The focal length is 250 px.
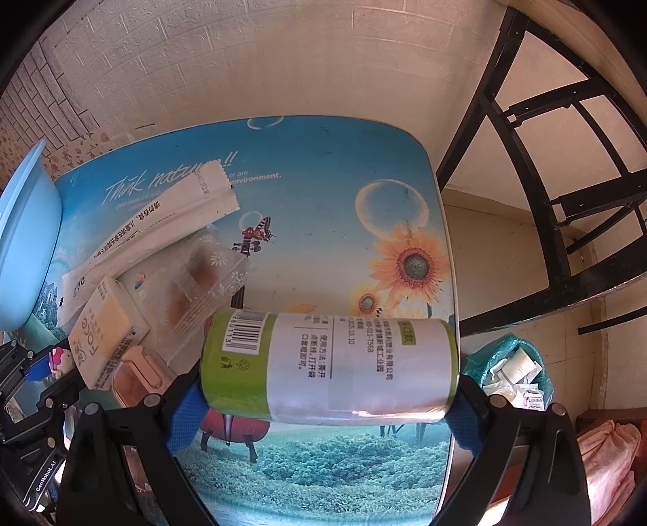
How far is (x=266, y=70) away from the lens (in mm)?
389

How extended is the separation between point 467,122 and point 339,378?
0.530 meters

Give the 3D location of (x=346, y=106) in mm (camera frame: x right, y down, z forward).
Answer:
(55, -406, 482)

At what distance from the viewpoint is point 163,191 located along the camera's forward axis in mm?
162

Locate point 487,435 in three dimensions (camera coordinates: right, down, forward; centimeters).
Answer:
(5.0, 4.8, 5.1)

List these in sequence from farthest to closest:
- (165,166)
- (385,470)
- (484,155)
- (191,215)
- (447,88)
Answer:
(484,155) > (447,88) > (165,166) > (191,215) > (385,470)

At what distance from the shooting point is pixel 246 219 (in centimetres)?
14.9

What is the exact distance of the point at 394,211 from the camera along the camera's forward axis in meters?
0.151

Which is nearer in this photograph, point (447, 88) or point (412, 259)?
point (412, 259)

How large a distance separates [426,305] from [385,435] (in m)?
0.074

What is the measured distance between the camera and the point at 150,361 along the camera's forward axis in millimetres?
98

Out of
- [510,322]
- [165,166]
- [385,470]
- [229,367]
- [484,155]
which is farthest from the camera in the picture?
[484,155]

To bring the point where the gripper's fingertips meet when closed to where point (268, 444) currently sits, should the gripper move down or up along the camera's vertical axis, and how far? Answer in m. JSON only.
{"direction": "down", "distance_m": 0.049}

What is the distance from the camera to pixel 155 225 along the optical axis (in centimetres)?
13.5

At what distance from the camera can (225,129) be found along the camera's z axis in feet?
0.608

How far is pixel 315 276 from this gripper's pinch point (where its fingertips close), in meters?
0.038

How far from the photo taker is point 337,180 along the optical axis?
0.159m

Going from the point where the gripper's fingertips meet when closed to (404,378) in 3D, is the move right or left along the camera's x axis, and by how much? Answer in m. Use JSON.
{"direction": "right", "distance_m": 0.026}

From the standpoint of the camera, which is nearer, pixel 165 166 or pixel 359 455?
pixel 359 455

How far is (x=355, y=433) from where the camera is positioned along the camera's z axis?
0.106 m

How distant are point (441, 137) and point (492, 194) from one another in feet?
1.117

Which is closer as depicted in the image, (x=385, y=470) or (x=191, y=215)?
(x=385, y=470)

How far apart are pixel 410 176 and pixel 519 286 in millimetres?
859

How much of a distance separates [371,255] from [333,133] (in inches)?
4.49

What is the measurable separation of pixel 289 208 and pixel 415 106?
1.723 feet

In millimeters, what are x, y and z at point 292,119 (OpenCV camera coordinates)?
(-28, -140, 186)

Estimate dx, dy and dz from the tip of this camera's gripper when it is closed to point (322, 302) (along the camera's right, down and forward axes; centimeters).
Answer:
(-0.2, -2.4, 0.2)
